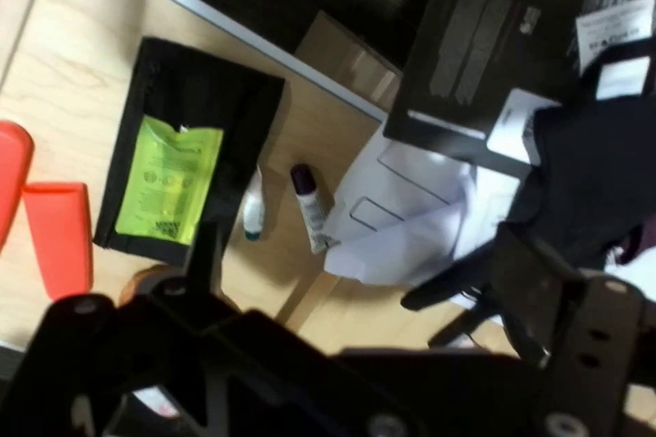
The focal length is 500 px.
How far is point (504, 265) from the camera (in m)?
0.154
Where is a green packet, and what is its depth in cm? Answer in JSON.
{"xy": [170, 180], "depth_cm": 37.2}
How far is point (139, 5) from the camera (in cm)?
33.4
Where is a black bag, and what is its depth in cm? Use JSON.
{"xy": [215, 88], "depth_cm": 35.1}
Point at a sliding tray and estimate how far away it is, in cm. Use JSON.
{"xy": [63, 73], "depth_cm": 34.8}
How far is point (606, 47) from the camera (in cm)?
25.7
